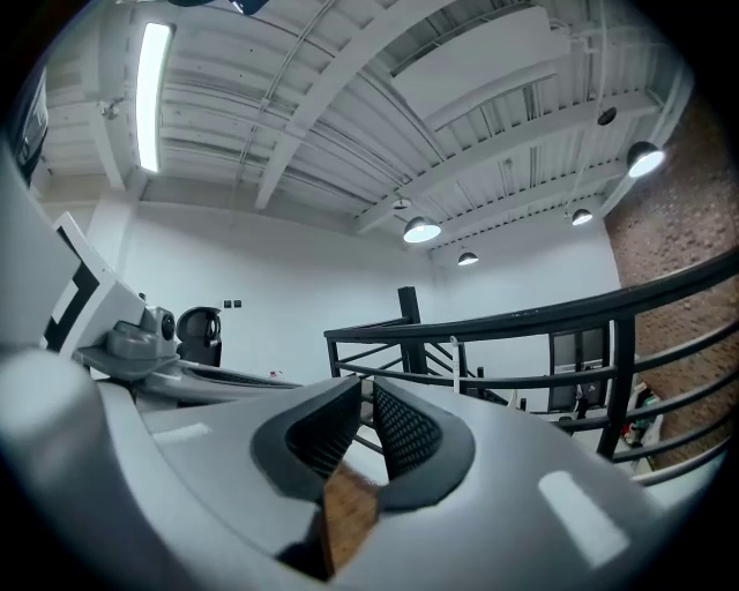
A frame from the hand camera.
Given point (x=267, y=238) and point (x=495, y=323), the farther one from the lens is point (x=267, y=238).
The camera's distance to point (x=403, y=281) comes out to 4.27 metres.
Point (x=215, y=281) lies at roughly 1.70 metres from the camera.
